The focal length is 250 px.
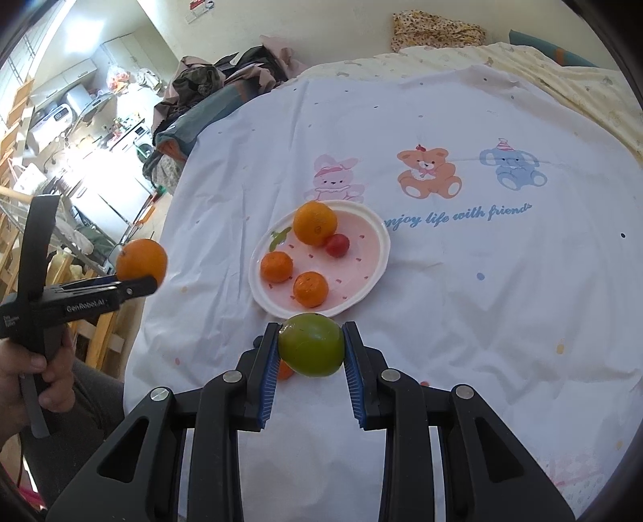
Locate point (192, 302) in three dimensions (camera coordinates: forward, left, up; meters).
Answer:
(0.358, 0.189, -0.057)

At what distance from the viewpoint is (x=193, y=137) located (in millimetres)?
521

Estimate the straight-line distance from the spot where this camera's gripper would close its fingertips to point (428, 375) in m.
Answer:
0.156

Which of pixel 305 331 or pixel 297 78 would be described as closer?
pixel 305 331

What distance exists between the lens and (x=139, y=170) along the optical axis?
2.099 m

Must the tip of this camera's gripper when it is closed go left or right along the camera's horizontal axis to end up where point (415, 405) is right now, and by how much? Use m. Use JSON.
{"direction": "right", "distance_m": 0.029}

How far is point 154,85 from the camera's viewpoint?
1.896 meters

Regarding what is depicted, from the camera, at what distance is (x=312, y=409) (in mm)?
230

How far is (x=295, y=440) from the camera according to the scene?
209 mm

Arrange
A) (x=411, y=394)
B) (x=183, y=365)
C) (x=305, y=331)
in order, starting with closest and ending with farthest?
(x=411, y=394) → (x=305, y=331) → (x=183, y=365)

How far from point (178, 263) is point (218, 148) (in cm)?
31.8

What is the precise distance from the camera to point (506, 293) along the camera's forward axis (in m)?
0.209

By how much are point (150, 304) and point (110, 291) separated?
0.970 ft

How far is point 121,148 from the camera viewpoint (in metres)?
1.846

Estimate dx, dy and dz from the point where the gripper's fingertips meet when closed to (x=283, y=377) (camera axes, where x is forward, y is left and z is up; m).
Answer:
(0.130, 0.033, -0.089)

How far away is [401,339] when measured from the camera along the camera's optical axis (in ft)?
0.785

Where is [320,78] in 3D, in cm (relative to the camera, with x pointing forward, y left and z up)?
(69.9, -3.1, 67.8)

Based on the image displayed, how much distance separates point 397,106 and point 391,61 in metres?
0.529

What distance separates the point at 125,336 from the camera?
1212 millimetres

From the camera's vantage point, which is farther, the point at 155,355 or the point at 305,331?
the point at 155,355

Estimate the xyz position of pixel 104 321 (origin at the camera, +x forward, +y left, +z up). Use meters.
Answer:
(1.098, 1.271, -0.336)

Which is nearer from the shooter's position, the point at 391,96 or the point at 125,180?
the point at 391,96

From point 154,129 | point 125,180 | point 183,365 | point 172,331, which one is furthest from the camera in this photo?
point 125,180

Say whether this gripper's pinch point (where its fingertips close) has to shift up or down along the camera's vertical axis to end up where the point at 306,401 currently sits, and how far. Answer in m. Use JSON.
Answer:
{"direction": "down", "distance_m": 0.108}

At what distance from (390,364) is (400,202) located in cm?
22.8

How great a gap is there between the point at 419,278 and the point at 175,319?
1.189ft

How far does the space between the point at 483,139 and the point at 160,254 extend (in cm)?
54.8
